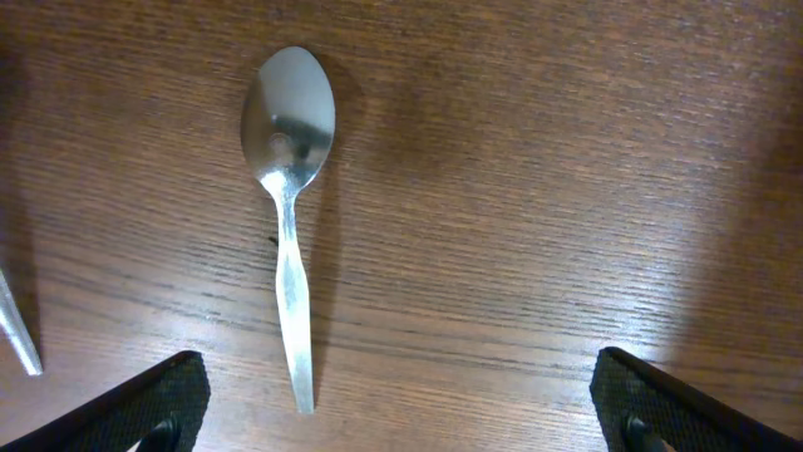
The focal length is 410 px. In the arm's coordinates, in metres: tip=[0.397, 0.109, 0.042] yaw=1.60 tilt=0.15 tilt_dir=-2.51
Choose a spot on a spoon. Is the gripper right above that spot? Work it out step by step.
Spoon: pixel (289, 111)
Going straight down, the gripper lands at: (413, 277)
Gap right in the picture ≈ -0.037 m
Gap up in the picture ≈ 0.056 m
Picture right, in the arm's axes = (cos(yaw), sin(yaw)) = (cos(1.60), sin(1.60)) = (-0.029, 1.000)
Picture up, in the arm's axes = (-sin(yaw), cos(yaw)) = (-1.000, -0.029)
Move = gap right × picture right + gap up × picture up = -0.037 × (-0.029, 1.000) + 0.056 × (-1.000, -0.029) = (-0.055, -0.039) m
Goal = tip + move = (0.397, 0.109) + (-0.055, -0.039) = (0.342, 0.070) m
Distance to move = √((-0.055)² + (-0.039)²) = 0.067 m
Lined up (within 0.02 m)? 0.067 ≥ 0.02, so no
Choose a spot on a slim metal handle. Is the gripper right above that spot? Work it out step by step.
Slim metal handle: pixel (291, 276)
Going straight down, the gripper lands at: (413, 277)
Gap right in the picture ≈ -0.041 m
Gap up in the picture ≈ 0.001 m
Picture right, in the arm's axes = (cos(yaw), sin(yaw)) = (cos(1.60), sin(1.60)) = (-0.029, 1.000)
Picture up, in the arm's axes = (-sin(yaw), cos(yaw)) = (-1.000, -0.029)
Move = gap right × picture right + gap up × picture up = -0.041 × (-0.029, 1.000) + 0.001 × (-1.000, -0.029) = (0.000, -0.041) m
Goal = tip + move = (0.397, 0.109) + (0.000, -0.041) = (0.397, 0.068) m
Distance to move = √(0.000² + (-0.041)²) = 0.041 m
Lined up (within 0.02 m)? 0.041 ≥ 0.02, so no
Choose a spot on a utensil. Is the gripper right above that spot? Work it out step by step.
Utensil: pixel (23, 349)
Going straight down, the gripper lands at: (413, 277)
Gap right in the picture ≈ -0.158 m
Gap up in the picture ≈ -0.039 m
Picture right, in the arm's axes = (cos(yaw), sin(yaw)) = (cos(1.60), sin(1.60)) = (-0.029, 1.000)
Picture up, in the arm's axes = (-sin(yaw), cos(yaw)) = (-1.000, -0.029)
Move = gap right × picture right + gap up × picture up = -0.158 × (-0.029, 1.000) + (-0.039) × (-1.000, -0.029) = (0.044, -0.157) m
Goal = tip + move = (0.397, 0.109) + (0.044, -0.157) = (0.441, -0.048) m
Distance to move = √(0.044² + (-0.157)²) = 0.163 m
Lined up (within 0.02 m)? 0.163 ≥ 0.02, so no
